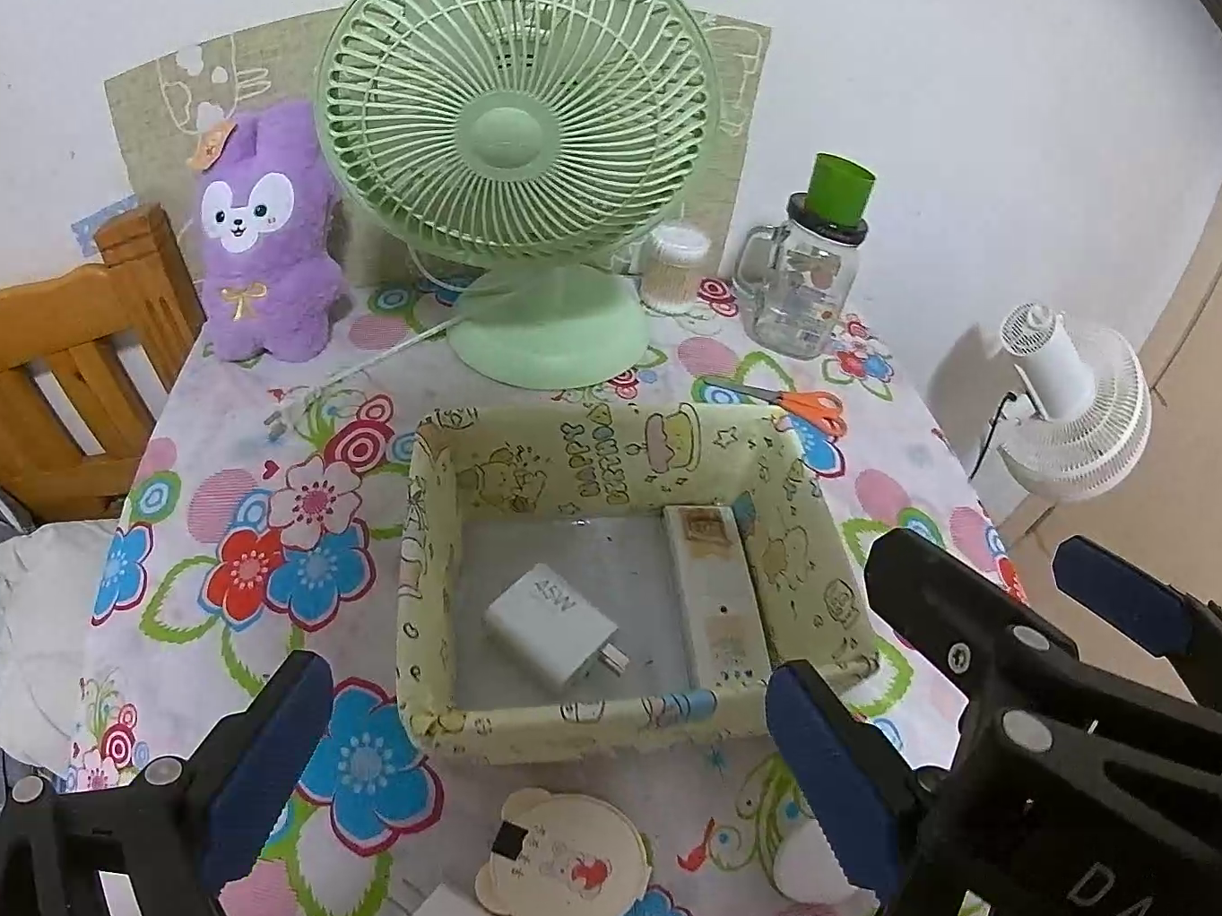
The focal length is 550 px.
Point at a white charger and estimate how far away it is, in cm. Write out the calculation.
Location: (553, 625)
Endpoints: (528, 668), (589, 602)
Span in the image = sqrt((589 - 528)**2 + (668 - 602)**2) = 90 px
Actual span ~ 4.6 cm
Depth = focal length * actual span / span in the image = 550 * 4.6 / 90 = 28.1 cm
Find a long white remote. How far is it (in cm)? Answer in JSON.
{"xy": [715, 593], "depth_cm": 29.3}
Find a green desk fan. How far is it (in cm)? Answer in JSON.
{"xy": [517, 154], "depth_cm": 23.3}
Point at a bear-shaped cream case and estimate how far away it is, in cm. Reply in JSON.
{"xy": [567, 862], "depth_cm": 22.2}
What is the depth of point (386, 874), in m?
0.22
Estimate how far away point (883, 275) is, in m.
0.56
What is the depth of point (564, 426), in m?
0.28
